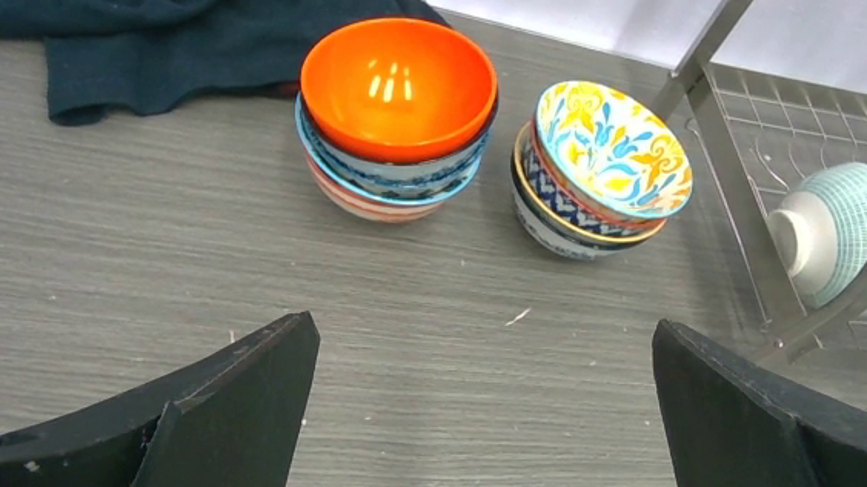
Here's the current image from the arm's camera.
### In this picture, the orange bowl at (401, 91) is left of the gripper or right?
Easy: left.

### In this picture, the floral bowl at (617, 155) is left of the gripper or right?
Easy: right.

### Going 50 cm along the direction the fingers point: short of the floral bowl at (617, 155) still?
no

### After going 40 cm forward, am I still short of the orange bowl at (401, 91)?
no

